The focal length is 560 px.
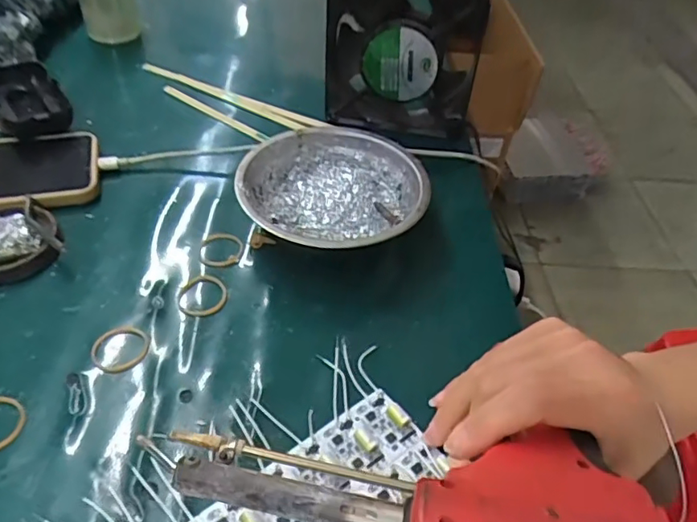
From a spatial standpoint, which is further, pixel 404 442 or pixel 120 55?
pixel 120 55

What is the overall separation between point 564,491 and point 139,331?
239 millimetres

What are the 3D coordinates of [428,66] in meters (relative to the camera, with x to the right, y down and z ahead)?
(0.063, -0.154, 0.443)

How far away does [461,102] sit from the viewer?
18.49 inches

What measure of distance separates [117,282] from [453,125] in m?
0.29

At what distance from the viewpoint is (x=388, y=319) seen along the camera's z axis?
1.134ft

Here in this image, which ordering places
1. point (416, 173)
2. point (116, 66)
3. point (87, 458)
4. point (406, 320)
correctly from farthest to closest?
point (116, 66) > point (416, 173) > point (406, 320) > point (87, 458)

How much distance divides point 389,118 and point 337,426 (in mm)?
294

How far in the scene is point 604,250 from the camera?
1456mm

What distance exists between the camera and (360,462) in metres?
0.28

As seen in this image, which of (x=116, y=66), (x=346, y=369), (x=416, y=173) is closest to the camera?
(x=346, y=369)

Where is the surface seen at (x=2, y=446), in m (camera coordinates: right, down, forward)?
(-0.173, 0.093, 0.273)

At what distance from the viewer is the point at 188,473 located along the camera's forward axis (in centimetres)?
20.3

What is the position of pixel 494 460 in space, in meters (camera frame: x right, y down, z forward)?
(0.057, 0.078, 0.221)

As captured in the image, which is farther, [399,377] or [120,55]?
[120,55]

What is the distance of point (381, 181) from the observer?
16.35 inches

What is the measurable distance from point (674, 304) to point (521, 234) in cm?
39.2

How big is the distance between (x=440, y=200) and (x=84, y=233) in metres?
0.26

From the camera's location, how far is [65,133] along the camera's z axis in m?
0.46

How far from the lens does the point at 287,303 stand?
0.35 metres

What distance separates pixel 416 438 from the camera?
29.1 cm

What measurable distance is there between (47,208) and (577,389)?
36.0cm

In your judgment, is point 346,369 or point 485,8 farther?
point 485,8
